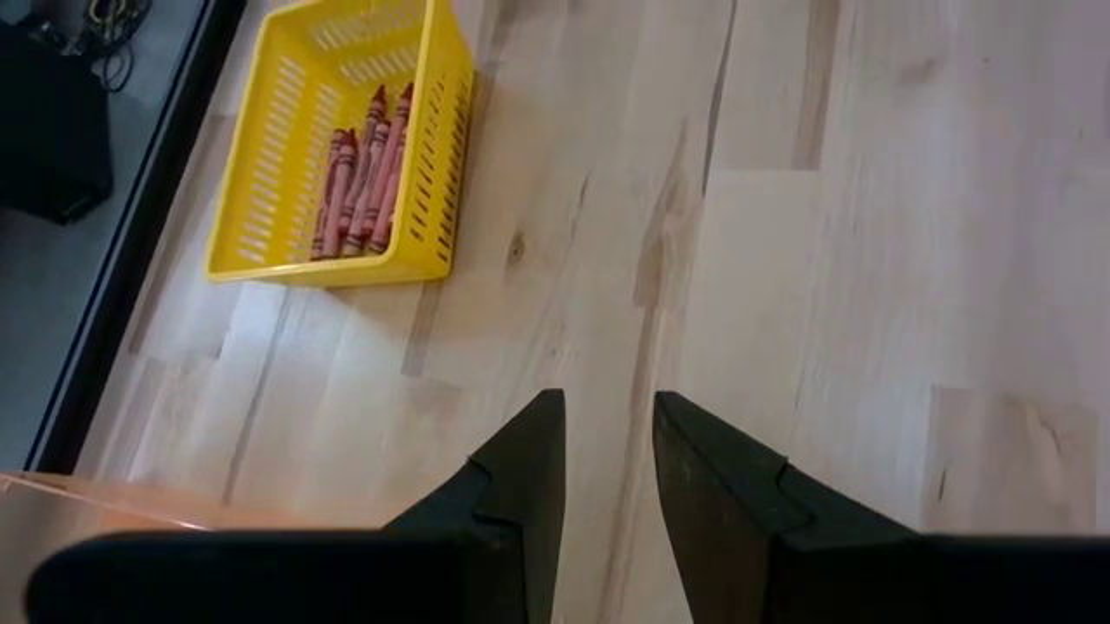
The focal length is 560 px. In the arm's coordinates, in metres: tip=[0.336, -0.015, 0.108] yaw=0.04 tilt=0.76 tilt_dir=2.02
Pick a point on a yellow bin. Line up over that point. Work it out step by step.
Yellow bin: at (340, 45)
Spot straight below the gripper: (696, 461)
Gap right in the image ~ -0.168 m
Gap up in the image ~ 0.223 m
Image right, in the arm's axes = (cos(yaw), sin(yaw)) = (cos(0.04), sin(0.04)) = (0.999, 0.040)
Image up, in the arm's axes = (-sin(yaw), cos(yaw)) = (-0.040, 0.999)
Move = gap right * image right + gap up * image up = -0.168 * (0.999, 0.040) + 0.223 * (-0.040, 0.999) = (-0.177, 0.216) m
Target = tip + move = (0.336, -0.015) + (-0.177, 0.216) = (0.159, 0.201) m
Distance to move = sqrt((-0.177)**2 + 0.216**2) = 0.279 m
Already lined up (within 0.02 m)? 0.279 >= 0.02, so no
